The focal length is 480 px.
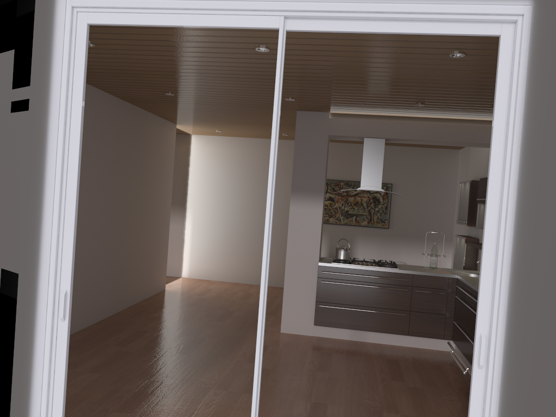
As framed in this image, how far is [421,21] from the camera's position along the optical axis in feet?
7.61

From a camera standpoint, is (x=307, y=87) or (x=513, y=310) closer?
(x=513, y=310)

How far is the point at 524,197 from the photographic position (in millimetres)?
2211

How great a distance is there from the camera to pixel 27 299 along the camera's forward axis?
8.44ft

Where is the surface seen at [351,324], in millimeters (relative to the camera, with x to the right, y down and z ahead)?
(861, 1373, 5675)

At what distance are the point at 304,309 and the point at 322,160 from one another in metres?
1.81

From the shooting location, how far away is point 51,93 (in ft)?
8.33

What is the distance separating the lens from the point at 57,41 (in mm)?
2531

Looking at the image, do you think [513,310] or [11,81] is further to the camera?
[11,81]

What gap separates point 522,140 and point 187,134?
7.49m

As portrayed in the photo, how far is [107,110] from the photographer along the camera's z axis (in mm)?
5593

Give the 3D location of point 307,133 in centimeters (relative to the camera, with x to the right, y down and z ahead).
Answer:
(36, -90, 580)

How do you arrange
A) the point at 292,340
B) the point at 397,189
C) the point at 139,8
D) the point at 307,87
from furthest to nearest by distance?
the point at 397,189
the point at 292,340
the point at 307,87
the point at 139,8

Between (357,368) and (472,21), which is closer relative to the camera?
(472,21)

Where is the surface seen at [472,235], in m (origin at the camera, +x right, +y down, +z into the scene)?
(2.64, 0.37, 6.54)

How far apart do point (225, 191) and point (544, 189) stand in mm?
7117

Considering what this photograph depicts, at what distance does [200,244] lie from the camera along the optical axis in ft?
29.7

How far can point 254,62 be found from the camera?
3834 millimetres

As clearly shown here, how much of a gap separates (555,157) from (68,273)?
2476 millimetres

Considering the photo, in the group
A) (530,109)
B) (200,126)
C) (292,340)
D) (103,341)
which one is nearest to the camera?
(530,109)

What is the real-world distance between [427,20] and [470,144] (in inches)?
145

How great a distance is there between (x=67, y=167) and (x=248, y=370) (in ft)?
9.05

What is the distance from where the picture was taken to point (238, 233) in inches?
352
